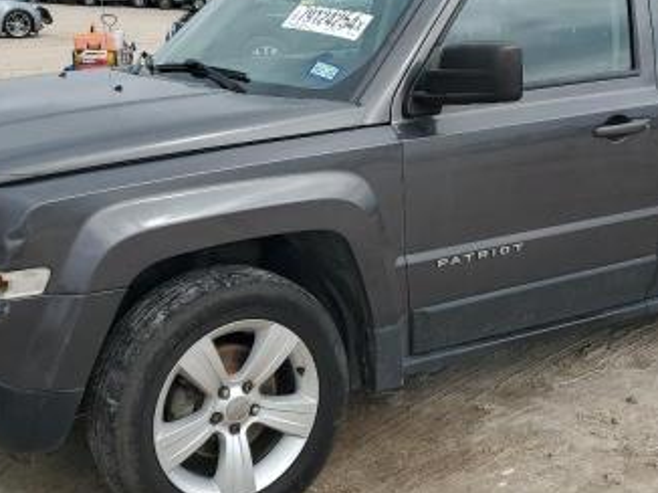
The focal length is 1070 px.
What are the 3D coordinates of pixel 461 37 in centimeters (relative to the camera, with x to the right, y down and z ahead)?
(44, -70, 351)

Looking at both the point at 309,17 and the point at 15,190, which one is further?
the point at 309,17

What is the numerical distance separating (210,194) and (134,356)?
1.61ft

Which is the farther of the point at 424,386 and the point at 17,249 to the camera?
the point at 424,386

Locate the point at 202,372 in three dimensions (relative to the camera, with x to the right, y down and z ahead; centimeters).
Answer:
(-36, 36, 309)

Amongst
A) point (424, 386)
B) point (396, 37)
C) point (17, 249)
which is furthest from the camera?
point (424, 386)

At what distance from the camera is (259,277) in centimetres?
312

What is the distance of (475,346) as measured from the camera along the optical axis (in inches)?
144

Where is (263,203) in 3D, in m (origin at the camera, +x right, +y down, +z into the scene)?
(-0.19, -0.13, 3.07)

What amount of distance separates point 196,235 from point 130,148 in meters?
0.31

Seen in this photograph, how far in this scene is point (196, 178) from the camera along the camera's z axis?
9.85 feet

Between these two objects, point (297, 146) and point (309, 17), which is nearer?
point (297, 146)

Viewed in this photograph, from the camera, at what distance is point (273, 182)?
122 inches

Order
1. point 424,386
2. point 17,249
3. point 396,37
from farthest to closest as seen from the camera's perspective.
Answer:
point 424,386
point 396,37
point 17,249

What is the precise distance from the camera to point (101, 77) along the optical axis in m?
4.04

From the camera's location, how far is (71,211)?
112 inches

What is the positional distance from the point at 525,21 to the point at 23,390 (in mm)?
2060

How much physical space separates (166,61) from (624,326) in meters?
2.41

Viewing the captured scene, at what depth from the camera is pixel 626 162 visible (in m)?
3.81

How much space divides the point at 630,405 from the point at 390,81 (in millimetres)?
1667

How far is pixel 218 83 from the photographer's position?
370 centimetres

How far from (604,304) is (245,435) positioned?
1.50m

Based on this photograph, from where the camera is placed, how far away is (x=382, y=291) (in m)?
3.35
